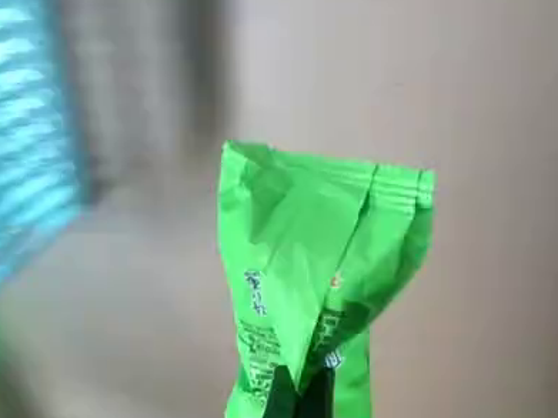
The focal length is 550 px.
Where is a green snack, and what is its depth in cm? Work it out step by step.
Pixel: (324, 238)
Opposite edges: (229, 282), (406, 282)
Size in the image = 406 - 229 = 177 px
Actual size ≈ 4.5 cm
Distance from the camera = focal length × actual size / size in the image = 550 × 4.5 / 177 = 14.0 cm
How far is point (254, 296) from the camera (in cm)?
13.9
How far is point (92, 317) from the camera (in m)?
0.492
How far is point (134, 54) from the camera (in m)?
0.341
